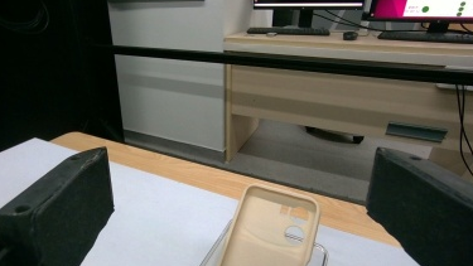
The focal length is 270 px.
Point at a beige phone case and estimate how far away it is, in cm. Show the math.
Location: (273, 232)
Endpoints: (229, 234), (311, 255)
Size in pixels = √((311 − 229)² + (255 − 234)²) = 85 px
Actual size ≈ 8.0 cm
Distance from the camera = focal length × actual size ÷ size in pixels = 270 × 8.0 ÷ 85 = 25.4 cm
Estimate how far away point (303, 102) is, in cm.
137.0
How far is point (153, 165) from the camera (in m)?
0.571
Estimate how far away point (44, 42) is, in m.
1.360
